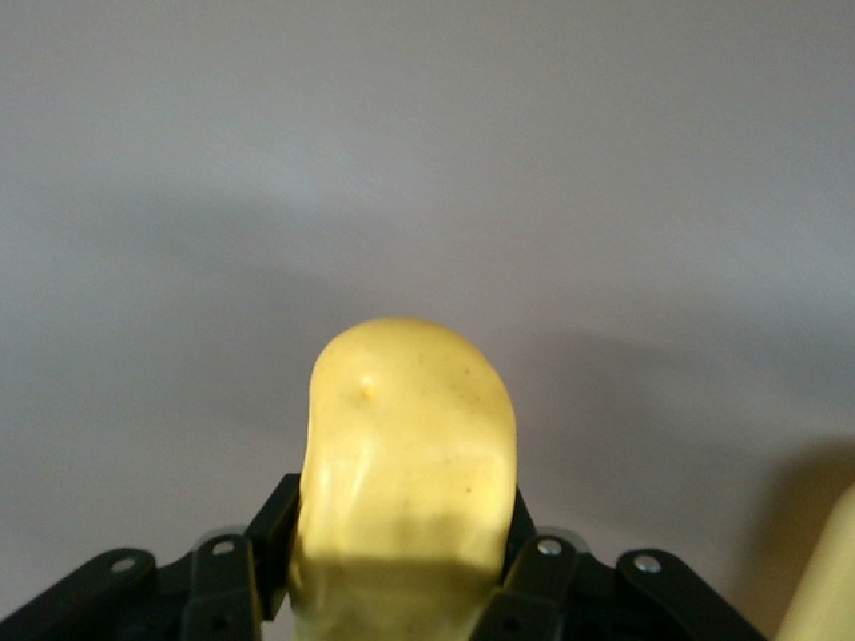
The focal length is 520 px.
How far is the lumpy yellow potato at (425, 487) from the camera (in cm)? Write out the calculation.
Real size ≈ 5.2 cm
Edge pixels: (302, 473), (513, 497)
Size in pixels = √((513 - 302)² + (497 - 473)²) = 212 px
Depth = focal length · real size / size in pixels = 520 · 5.2 / 212 = 12.8 cm
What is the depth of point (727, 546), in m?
0.25
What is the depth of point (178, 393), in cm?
30.8
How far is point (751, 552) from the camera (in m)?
0.25
